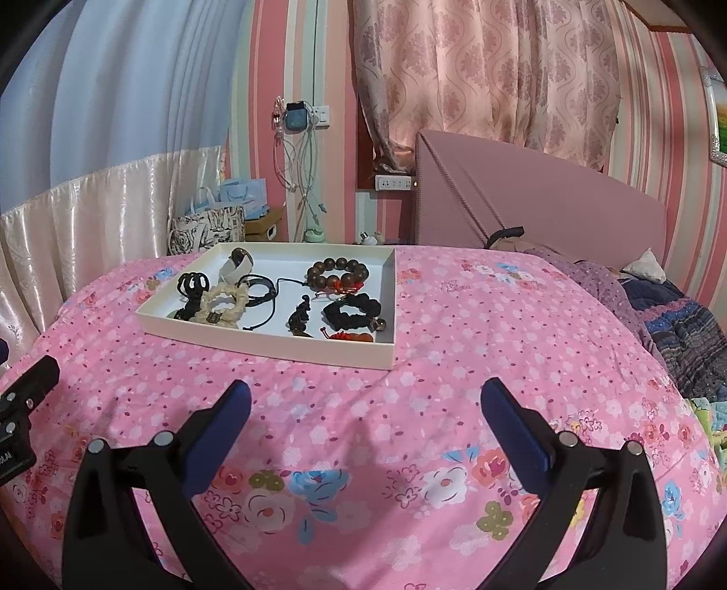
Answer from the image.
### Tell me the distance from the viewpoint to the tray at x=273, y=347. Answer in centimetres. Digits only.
26.6

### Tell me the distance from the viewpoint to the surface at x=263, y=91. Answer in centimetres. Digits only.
84.1

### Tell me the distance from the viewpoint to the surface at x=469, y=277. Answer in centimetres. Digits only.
41.7

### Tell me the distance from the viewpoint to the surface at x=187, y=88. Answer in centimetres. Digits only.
52.1

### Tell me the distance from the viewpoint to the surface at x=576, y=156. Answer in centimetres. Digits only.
98.3

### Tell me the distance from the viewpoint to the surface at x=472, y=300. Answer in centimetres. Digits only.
36.4

